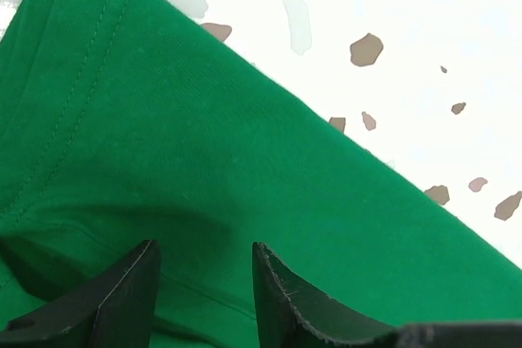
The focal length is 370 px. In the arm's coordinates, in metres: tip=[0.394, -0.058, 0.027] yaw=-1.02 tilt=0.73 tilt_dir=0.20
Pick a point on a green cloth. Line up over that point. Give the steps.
Green cloth: at (112, 128)
Where the gripper would land: (196, 238)
Offset right in the image ≈ -0.034 m
Offset up in the image ≈ 0.048 m
Image right, in the arm's axes = (cos(yaw), sin(yaw)) = (cos(-1.02), sin(-1.02)) = (0.523, -0.852)
Image up, in the arm's axes = (-sin(yaw), cos(yaw)) = (0.852, 0.523)
Move = offset right * image right + offset up * image up = -0.034 * (0.523, -0.852) + 0.048 * (0.852, 0.523) = (0.023, 0.054) m
Goal = tip + move = (0.394, -0.058) + (0.023, 0.054) = (0.417, -0.004) m
Length of the move = sqrt(0.023^2 + 0.054^2) = 0.059 m
Lined up already (within 0.02 m)? 0.059 >= 0.02, so no
